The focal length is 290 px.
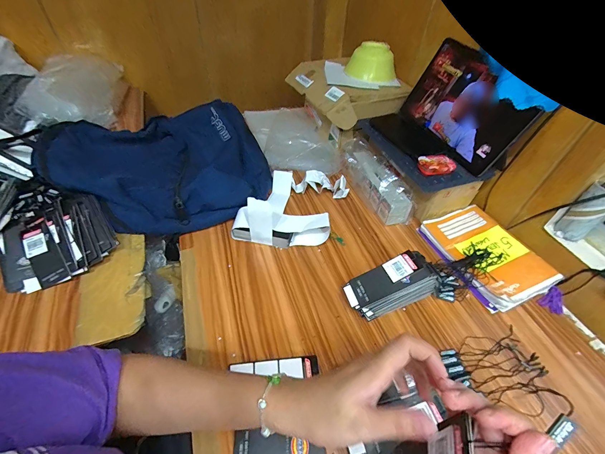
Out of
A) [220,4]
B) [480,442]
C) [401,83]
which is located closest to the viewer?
[480,442]

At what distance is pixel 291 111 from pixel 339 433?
0.859m

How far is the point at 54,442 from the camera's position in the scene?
0.679 ft

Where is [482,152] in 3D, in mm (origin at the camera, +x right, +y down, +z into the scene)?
(336, -139, 534)

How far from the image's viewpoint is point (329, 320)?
0.455 meters

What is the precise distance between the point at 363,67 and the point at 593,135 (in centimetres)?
50.9

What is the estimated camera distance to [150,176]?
59.0cm

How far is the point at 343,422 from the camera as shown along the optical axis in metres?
0.213

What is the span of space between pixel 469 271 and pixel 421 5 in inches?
23.72

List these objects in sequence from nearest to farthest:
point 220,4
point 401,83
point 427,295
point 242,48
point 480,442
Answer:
1. point 480,442
2. point 427,295
3. point 401,83
4. point 220,4
5. point 242,48

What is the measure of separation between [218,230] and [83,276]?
0.764ft

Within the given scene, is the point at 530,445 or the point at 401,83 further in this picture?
the point at 401,83

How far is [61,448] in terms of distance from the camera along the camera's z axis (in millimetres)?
210

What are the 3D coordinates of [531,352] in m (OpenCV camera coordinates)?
(0.345, 0.190, 0.433)

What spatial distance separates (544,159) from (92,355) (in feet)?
2.300

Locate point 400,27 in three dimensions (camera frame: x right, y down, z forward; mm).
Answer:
(245, -502, 720)

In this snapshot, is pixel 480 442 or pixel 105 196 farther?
pixel 105 196

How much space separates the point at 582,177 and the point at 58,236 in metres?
0.844

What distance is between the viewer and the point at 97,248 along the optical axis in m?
0.486

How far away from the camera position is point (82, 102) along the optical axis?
2.426 ft

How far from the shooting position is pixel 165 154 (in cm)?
64.5

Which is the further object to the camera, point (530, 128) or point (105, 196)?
point (105, 196)

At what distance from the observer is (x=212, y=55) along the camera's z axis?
43.58 inches
